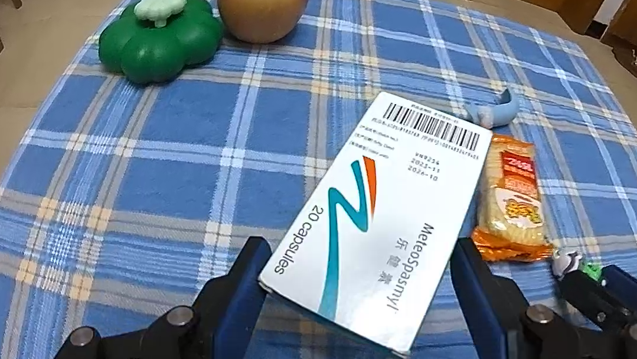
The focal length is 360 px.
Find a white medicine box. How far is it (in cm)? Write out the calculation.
Location: (374, 220)
Endpoints: (319, 182), (454, 248)
Apparent span = sqrt((454 - 319)^2 + (248 - 182)^2) = 150 px
Actual span ≈ 4.7 cm
Distance from the camera = focal length * actual span / apparent span = 360 * 4.7 / 150 = 11.3 cm
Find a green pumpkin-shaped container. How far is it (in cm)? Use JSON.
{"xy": [160, 37], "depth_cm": 20.8}
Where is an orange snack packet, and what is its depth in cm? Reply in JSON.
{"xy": [508, 199], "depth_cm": 19.1}
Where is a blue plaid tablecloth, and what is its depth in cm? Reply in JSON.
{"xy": [145, 184], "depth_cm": 16.9}
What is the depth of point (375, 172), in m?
0.12
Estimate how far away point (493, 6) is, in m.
1.82
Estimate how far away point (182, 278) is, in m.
0.14
